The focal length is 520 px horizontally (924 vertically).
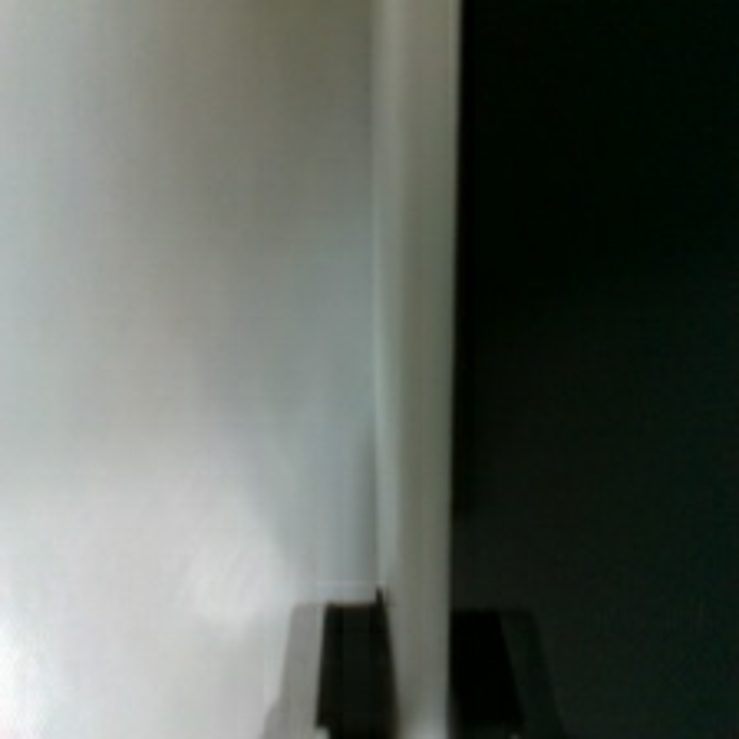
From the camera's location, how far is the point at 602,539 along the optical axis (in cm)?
10.8

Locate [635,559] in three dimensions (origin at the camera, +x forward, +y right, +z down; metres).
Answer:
(0.110, 0.055, 0.023)

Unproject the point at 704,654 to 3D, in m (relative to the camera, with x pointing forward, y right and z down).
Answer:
(0.116, 0.073, 0.036)

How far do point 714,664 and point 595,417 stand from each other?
0.048 meters

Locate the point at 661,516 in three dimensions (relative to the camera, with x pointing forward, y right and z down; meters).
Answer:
(0.109, 0.060, 0.018)

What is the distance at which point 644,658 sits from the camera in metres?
0.114

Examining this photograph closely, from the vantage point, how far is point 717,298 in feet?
0.333

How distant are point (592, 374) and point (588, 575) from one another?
2.5 cm

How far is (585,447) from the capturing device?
10.4cm

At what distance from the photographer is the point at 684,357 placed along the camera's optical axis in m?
0.103

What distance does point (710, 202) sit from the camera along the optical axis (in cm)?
9.8

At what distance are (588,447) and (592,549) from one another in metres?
0.013

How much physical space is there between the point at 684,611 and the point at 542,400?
45 millimetres

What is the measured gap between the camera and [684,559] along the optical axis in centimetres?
11.1

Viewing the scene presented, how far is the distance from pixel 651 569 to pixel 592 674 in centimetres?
1.8

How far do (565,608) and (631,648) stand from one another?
0.056 ft

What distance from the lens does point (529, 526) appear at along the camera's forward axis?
10.5 cm

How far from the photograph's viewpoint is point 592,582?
10.9 cm
